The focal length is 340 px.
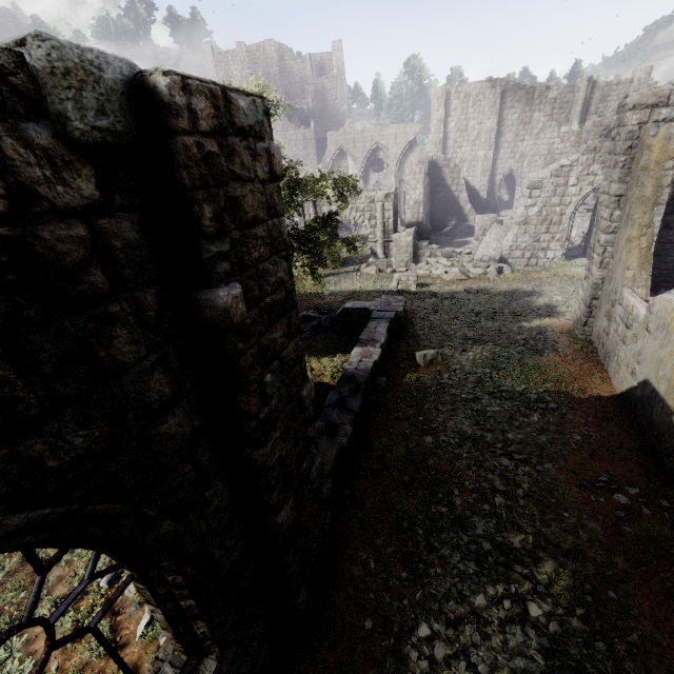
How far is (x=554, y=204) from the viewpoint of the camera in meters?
18.2

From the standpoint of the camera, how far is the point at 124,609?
5.33 metres

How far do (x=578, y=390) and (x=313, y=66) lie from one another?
6907cm

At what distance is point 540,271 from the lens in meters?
19.6

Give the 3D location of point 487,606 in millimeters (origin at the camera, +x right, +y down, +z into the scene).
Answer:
(2223, 3986, 4992)

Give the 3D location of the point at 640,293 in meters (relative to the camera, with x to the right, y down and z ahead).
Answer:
(8.52, -1.23, 9.45)

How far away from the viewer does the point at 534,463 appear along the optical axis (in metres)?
7.27

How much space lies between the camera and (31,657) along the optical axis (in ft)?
15.8

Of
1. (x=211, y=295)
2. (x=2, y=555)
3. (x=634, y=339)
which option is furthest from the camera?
(x=634, y=339)

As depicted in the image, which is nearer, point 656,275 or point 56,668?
point 56,668

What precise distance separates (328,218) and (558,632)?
10403mm

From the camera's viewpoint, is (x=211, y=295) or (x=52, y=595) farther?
(x=52, y=595)

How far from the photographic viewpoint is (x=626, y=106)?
952cm

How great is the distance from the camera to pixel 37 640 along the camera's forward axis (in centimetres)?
506

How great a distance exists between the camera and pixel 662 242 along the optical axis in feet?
33.6

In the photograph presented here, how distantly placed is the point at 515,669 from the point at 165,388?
5594mm

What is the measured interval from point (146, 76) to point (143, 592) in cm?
390

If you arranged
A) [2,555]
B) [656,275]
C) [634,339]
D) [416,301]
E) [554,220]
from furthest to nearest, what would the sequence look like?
[554,220] > [416,301] > [656,275] > [634,339] > [2,555]

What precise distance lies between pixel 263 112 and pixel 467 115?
39.1 metres

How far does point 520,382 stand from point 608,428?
2.38 m

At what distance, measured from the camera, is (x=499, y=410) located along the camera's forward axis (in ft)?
29.4

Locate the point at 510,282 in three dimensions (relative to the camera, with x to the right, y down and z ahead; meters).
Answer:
(9.29, -2.91, 18.08)
